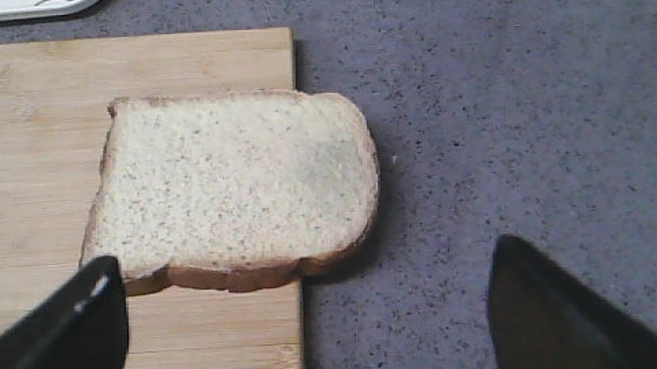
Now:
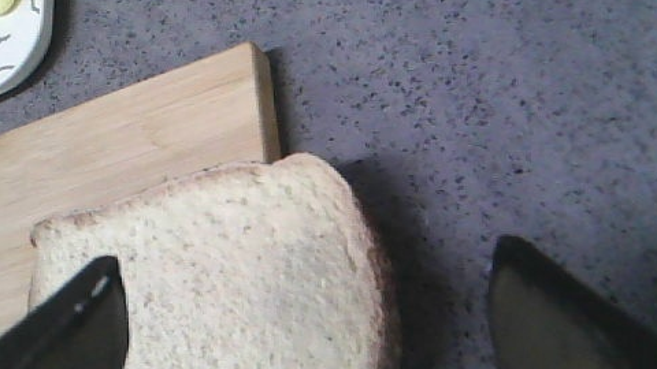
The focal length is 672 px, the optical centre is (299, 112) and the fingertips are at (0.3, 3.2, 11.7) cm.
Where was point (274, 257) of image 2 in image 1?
[307, 147]
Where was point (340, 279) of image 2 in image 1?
[352, 165]
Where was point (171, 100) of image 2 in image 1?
[221, 49]
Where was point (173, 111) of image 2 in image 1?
[222, 56]
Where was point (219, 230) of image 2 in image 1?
[268, 126]
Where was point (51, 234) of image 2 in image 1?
[128, 106]
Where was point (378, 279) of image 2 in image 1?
[377, 169]
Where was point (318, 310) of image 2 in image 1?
[335, 179]
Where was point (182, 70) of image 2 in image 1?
[233, 32]
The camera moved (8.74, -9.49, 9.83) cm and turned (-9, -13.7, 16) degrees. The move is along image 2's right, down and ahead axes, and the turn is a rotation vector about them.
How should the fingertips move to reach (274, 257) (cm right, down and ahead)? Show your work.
Same point in image 1: (307, 147)
Lens distortion: small
With the camera's turn undone = (307, 147) rotated by (9, 13.7, -16) degrees = (465, 15)
Shift in y = 15 - 257 = -242 px
Pixels from centre = 15 - 112 = -97 px
Depth = (focal length · move down - pixels from centre · move ahead) / shift = (672 · (-9.49) - (-97) · 9.83) / (-242) = (-6377.28 - (-953.51)) / (-242) = -5423.77 / (-242) = 22.4 cm
Right of the camera = (x - centre x) · depth / focal length = (274 - 299) · 22.4 / 672 = -0.8 cm
Down from the camera = (y - centre y) · depth / focal length = (257 - 112) · 22.4 / 672 = 4.8 cm
From the fingertips = (right, down, depth) - fingertips = (-0.8, 4.8, 22.4) - (0.3, 3.2, 11.7) = (-1.1, 1.6, 10.7) cm
Between the fingers? no
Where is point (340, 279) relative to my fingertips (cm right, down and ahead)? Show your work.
Same point in image 1: (352, 165)
Lens distortion: small
With the camera's turn undone = (352, 165) rotated by (9, 13.7, -16) degrees = (517, 19)
Shift in y = 19 - 279 = -260 px
Pixels from centre = 19 - 112 = -93 px
Depth = (focal length · move down - pixels from centre · move ahead) / shift = (672 · (-9.49) - (-93) · 9.83) / (-260) = (-6377.28 - (-914.19)) / (-260) = -5463.09 / (-260) = 21.0 cm
Right of the camera = (x - centre x) · depth / focal length = (340 - 299) · 21.0 / 672 = 1.3 cm
Down from the camera = (y - centre y) · depth / focal length = (279 - 112) · 21.0 / 672 = 5.2 cm
From the fingertips = (right, down, depth) - fingertips = (1.3, 5.2, 21.0) - (0.3, 3.2, 11.7) = (1.0, 2.0, 9.3) cm
Between the fingers? no
